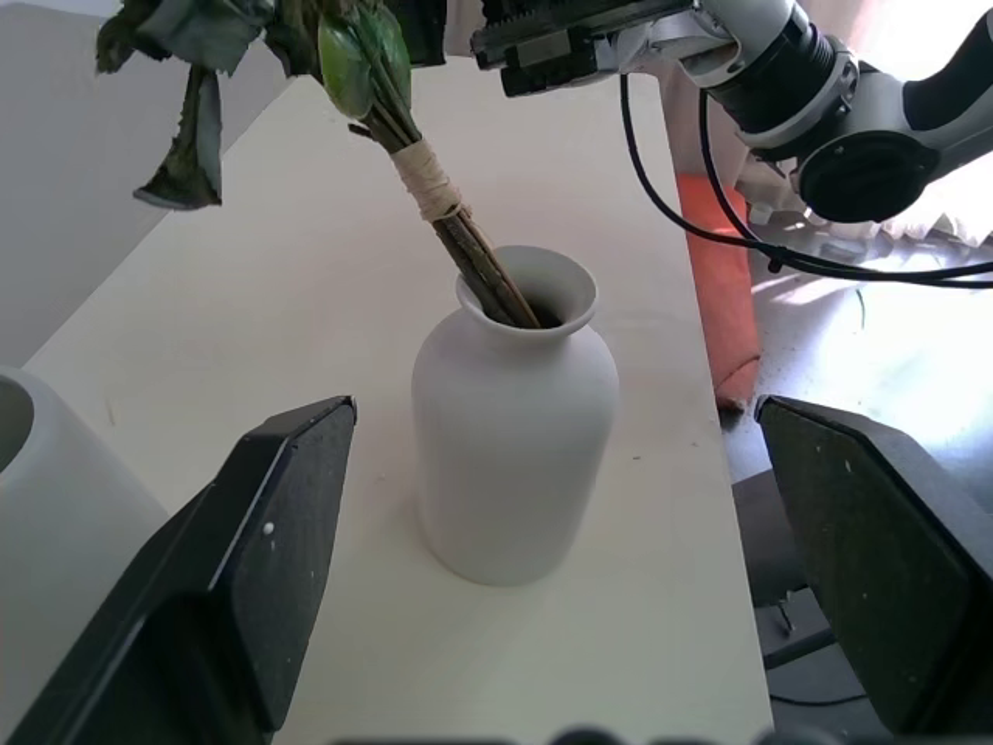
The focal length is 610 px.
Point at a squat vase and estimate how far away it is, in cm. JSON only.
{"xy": [512, 443], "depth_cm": 20.2}
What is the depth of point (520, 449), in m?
0.203
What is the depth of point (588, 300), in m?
0.197
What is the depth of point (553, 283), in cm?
21.4
